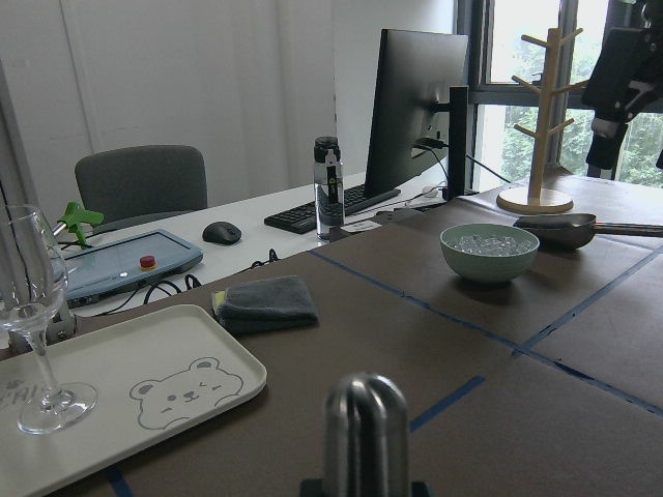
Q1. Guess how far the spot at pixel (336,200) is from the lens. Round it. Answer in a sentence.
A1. The depth of the spot at pixel (336,200) is 44in.

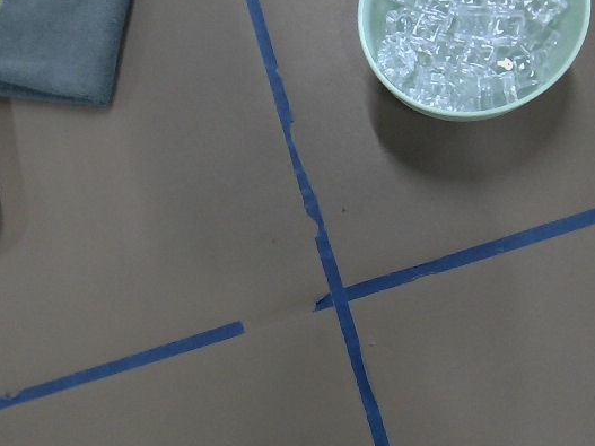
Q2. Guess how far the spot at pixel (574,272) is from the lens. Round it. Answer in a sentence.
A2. The depth of the spot at pixel (574,272) is 13in.

